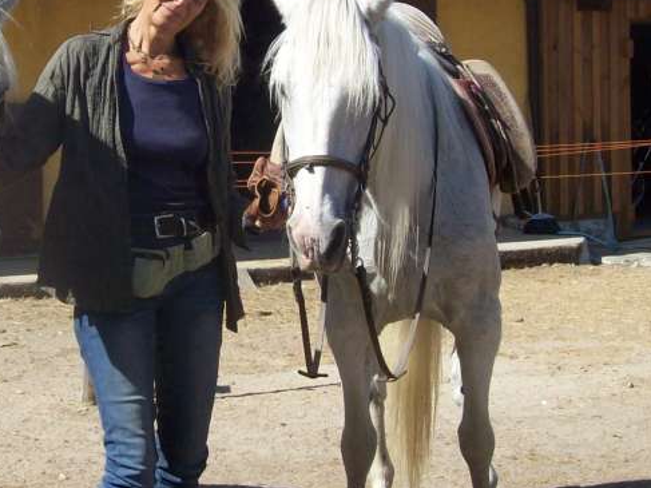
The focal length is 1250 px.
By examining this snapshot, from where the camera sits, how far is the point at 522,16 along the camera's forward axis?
1194cm

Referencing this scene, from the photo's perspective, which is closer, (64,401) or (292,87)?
(292,87)

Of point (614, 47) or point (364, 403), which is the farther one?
point (614, 47)

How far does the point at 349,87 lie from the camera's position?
305cm

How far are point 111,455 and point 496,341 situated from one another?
1.39 m

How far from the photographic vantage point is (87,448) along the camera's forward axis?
546 cm

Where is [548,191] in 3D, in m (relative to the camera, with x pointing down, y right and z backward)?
(-0.51, 2.08, -12.23)

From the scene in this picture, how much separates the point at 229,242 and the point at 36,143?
1.86ft

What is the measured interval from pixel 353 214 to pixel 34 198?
25.8 feet

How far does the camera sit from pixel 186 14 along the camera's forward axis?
303 centimetres

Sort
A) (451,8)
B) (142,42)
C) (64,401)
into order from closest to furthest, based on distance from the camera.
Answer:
1. (142,42)
2. (64,401)
3. (451,8)

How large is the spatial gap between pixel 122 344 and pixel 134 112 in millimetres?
568

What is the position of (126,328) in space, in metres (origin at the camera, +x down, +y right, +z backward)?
(0.20, -0.47, -2.97)

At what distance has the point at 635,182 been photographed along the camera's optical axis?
14099 millimetres

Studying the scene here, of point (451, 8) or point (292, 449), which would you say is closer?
point (292, 449)

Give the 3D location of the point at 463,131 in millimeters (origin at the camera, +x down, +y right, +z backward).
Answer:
(-347, 416, -3916)

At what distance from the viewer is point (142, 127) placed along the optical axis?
3036 mm

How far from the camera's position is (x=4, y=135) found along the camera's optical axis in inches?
120

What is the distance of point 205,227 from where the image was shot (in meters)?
3.16

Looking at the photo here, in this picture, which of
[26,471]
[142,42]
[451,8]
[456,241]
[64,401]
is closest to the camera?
[142,42]

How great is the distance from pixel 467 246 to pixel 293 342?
4.08m

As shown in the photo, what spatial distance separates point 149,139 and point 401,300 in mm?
1027

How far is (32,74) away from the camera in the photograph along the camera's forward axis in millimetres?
10389
